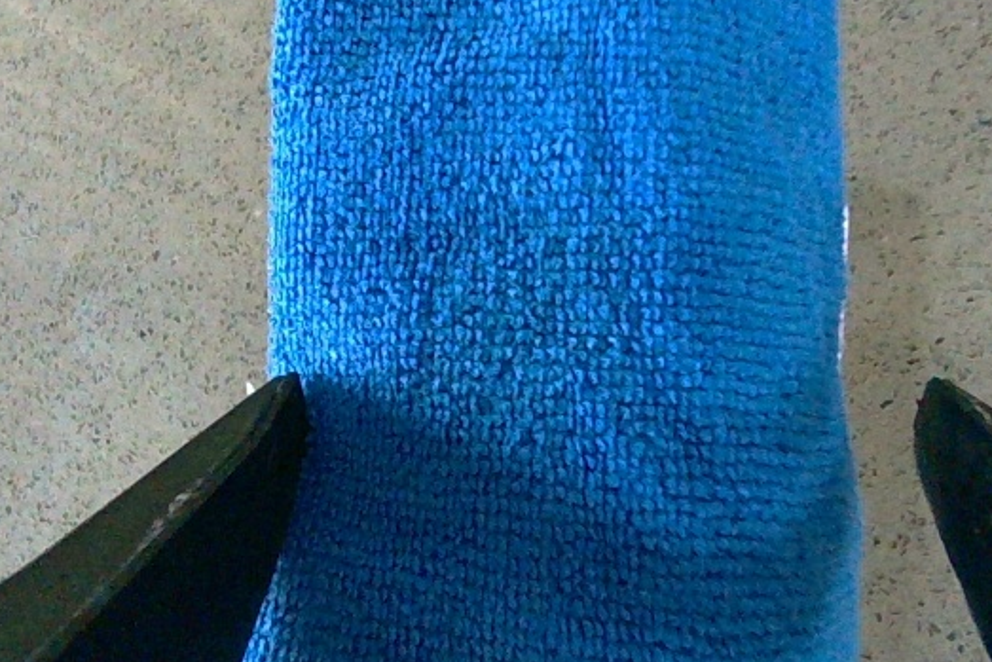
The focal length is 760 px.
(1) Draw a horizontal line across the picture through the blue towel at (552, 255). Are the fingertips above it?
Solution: no
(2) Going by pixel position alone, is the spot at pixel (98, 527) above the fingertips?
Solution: no
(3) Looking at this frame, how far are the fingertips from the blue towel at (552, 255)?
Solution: 24 millimetres
